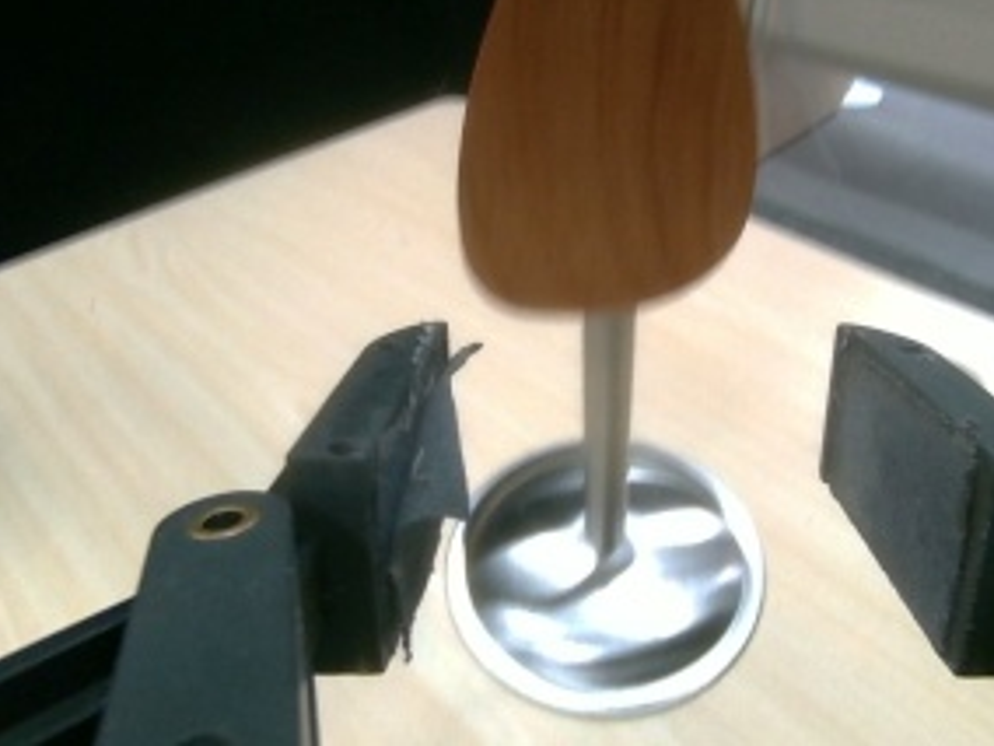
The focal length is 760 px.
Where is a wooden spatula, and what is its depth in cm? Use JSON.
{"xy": [610, 131], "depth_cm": 16.1}
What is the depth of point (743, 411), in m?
0.438
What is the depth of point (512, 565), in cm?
35.3
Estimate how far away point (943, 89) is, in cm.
166.2
